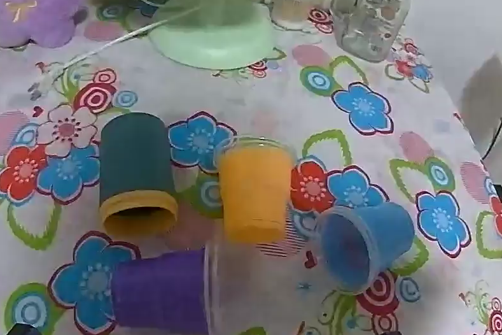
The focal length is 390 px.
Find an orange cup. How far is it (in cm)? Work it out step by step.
Position in the image: (255, 166)
Edge pixels: (220, 190), (289, 190)
Span in the image = 289 - 220 = 69 px
Real span ≈ 6.0 cm
Distance from the camera = focal length · real span / span in the image = 390 · 6.0 / 69 = 33.9 cm
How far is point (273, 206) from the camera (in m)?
0.324
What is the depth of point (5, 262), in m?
0.334
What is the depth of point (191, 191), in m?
0.383
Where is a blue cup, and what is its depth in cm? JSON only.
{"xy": [375, 227], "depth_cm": 30.2}
